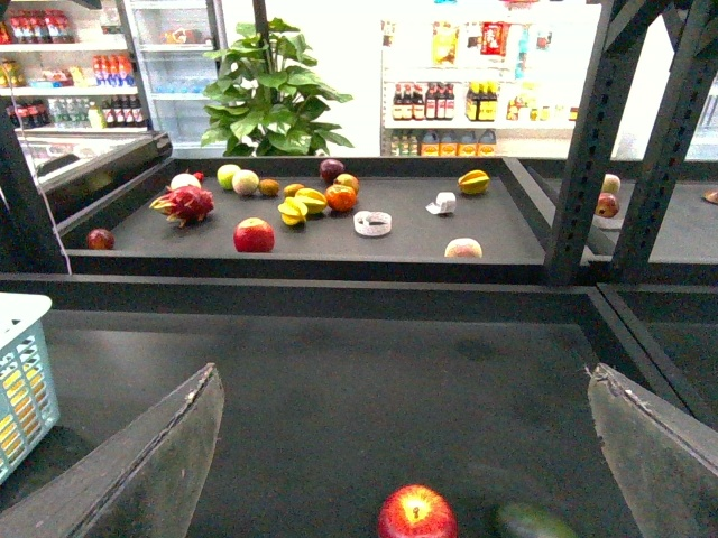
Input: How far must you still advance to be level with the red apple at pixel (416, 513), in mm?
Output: Looks like 189 mm.
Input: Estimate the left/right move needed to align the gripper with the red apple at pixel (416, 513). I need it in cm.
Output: Probably 4.8 cm right.
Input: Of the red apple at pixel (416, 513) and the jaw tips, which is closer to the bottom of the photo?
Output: The red apple at pixel (416, 513) is closer to the bottom edge than the jaw tips.
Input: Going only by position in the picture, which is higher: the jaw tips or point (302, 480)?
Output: In the picture, the jaw tips appear higher than point (302, 480).
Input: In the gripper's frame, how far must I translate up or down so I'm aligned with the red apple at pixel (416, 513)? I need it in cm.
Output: Shift 36.0 cm down.
